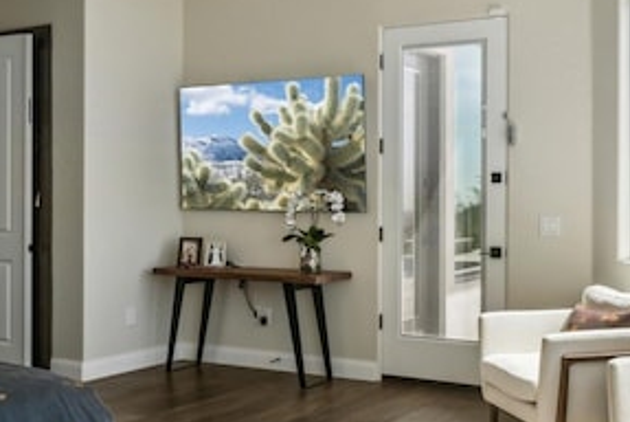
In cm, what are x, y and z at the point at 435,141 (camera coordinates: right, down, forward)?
(79, -45, 537)

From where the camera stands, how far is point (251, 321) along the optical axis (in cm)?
611

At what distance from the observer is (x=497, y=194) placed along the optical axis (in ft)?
16.7

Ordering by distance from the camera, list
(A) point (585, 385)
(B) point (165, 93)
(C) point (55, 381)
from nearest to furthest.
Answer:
(C) point (55, 381) → (A) point (585, 385) → (B) point (165, 93)

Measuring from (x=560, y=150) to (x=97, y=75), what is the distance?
10.4 ft

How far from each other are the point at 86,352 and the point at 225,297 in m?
1.03

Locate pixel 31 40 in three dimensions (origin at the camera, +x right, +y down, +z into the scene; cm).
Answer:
(-193, -118, 598)

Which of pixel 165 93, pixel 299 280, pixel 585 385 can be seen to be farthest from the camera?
pixel 165 93

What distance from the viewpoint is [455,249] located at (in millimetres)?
5267

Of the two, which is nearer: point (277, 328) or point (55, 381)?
point (55, 381)

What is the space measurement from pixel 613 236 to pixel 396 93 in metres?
1.76

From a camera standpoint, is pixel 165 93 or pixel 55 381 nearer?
pixel 55 381

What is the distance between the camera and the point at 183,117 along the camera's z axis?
251 inches

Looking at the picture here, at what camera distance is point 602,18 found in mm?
4643

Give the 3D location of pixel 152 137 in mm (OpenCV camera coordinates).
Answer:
(-1182, -545, 6306)

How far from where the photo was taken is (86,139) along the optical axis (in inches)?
228

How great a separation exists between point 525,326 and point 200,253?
2.88 m

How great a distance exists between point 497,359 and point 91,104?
3.33 meters

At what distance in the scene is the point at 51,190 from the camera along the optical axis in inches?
235

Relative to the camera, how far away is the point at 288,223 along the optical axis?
5.81m

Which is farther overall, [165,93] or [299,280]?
[165,93]

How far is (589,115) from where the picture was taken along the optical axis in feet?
15.6

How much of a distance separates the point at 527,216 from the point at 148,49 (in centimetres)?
306
